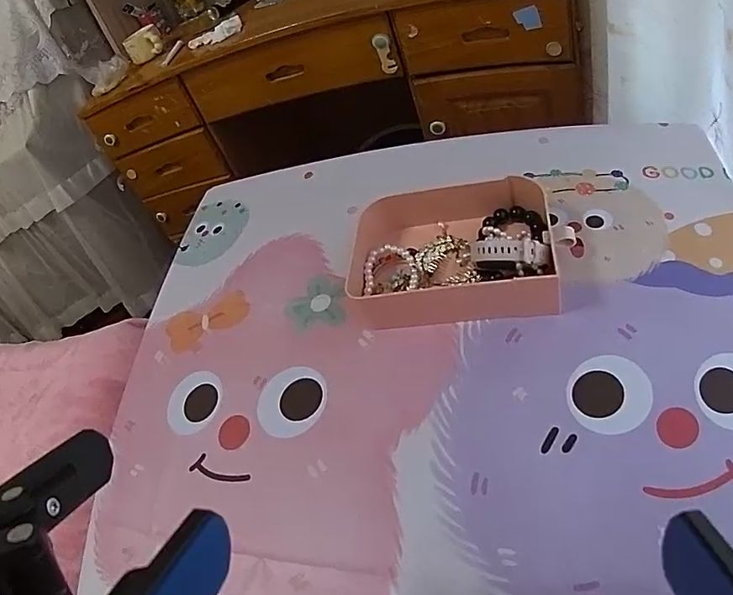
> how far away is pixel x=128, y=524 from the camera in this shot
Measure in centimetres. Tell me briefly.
Pixel x=128, y=524 has a depth from the camera of 41.9 cm.
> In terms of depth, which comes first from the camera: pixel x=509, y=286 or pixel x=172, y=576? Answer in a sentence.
Of pixel x=509, y=286 and pixel x=172, y=576, nearest the camera position is pixel x=172, y=576.
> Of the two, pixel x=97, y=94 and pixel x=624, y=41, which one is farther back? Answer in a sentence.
Looking at pixel x=97, y=94 and pixel x=624, y=41, the one further back is pixel x=97, y=94.
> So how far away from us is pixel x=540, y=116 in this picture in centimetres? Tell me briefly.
The z-distance from the camera to pixel x=540, y=116 is 99.5 cm.
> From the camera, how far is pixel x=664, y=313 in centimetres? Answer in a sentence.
The distance from the camera to pixel x=664, y=313 comes out to 37.5 cm.
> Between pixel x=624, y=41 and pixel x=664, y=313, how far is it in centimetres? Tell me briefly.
As the crow flies, pixel x=664, y=313 to pixel x=624, y=41 is 38.0 cm.
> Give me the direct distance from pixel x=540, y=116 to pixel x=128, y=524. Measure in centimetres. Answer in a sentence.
Taking depth into account, pixel x=540, y=116 and pixel x=128, y=524 are 101.5 cm apart.
